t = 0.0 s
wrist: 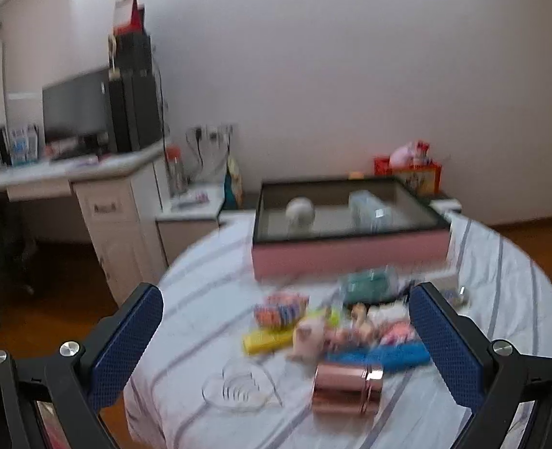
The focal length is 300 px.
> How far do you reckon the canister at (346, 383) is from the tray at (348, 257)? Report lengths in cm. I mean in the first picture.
20.8
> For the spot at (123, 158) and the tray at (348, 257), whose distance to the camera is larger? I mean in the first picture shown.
spot at (123, 158)
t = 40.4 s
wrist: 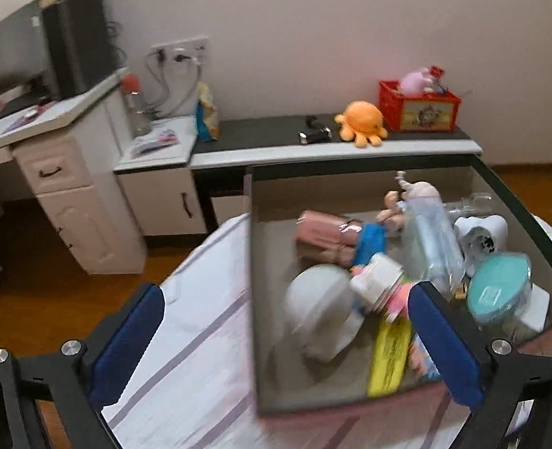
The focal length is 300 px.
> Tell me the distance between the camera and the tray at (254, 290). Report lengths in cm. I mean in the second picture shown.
20.9
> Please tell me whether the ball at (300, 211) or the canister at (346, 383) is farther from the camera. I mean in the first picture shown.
ball
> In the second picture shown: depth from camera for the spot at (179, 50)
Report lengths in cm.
101.8
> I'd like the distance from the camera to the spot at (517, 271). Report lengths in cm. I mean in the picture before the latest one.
31.6
